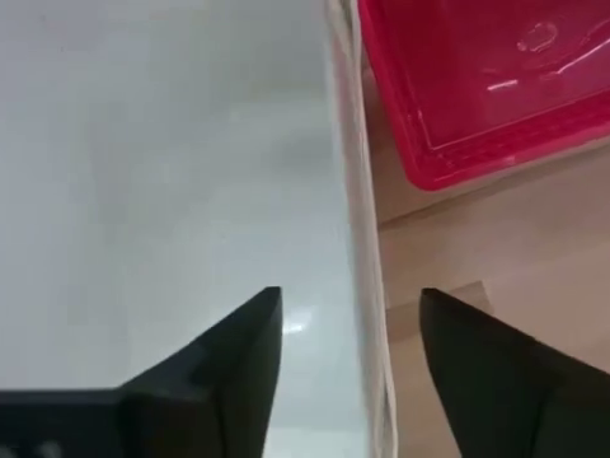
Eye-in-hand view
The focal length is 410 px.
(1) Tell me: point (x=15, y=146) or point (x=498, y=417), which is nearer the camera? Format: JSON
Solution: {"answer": "point (x=498, y=417)"}
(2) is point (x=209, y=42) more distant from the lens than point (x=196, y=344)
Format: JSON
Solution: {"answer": true}
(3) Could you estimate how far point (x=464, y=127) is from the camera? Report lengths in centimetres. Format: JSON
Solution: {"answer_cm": 22.4}
